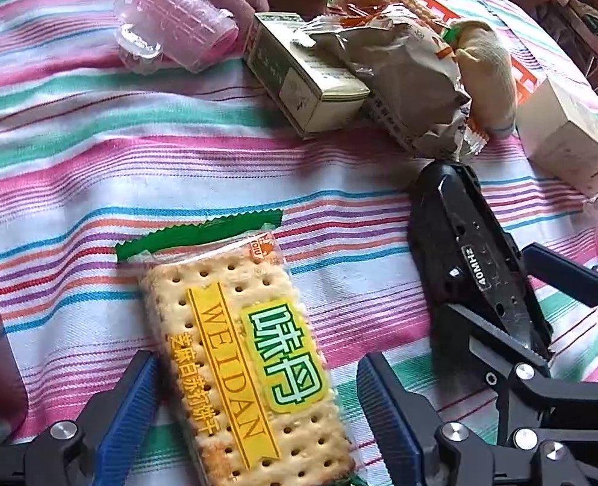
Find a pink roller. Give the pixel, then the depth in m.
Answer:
(176, 18), 0.156 m

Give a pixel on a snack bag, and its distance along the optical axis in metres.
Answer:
(405, 78), 0.161 metres

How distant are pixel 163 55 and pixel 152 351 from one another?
0.142 metres

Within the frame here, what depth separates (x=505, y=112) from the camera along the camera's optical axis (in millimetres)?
200

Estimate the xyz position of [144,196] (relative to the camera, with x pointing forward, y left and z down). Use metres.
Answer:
(0.134, 0.059, -0.019)

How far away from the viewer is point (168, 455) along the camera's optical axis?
0.334ft

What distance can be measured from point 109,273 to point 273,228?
61 mm

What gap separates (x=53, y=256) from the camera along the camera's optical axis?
0.384ft

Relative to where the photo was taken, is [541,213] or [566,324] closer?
[566,324]

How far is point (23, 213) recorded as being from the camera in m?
0.120

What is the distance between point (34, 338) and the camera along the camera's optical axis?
0.104 meters

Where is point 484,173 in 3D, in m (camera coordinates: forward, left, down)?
(0.212, -0.118, -0.044)

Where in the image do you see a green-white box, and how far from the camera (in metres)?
[303, 78], 0.157 metres

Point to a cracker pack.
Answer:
(249,368)

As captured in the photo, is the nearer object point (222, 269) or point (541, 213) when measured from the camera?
point (222, 269)

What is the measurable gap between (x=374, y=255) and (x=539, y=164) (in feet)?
0.621

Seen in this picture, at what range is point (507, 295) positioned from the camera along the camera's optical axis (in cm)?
13.7

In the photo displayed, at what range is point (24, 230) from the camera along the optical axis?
0.118 metres

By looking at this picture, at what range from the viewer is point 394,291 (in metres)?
0.152

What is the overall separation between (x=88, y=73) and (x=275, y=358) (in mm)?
172

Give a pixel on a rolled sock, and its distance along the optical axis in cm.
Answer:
[489,72], 18.5 cm

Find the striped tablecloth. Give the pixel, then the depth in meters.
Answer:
(74,175), 0.131 meters

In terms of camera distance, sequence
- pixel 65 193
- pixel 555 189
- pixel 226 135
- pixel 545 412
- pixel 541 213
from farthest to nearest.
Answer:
pixel 555 189
pixel 541 213
pixel 226 135
pixel 65 193
pixel 545 412
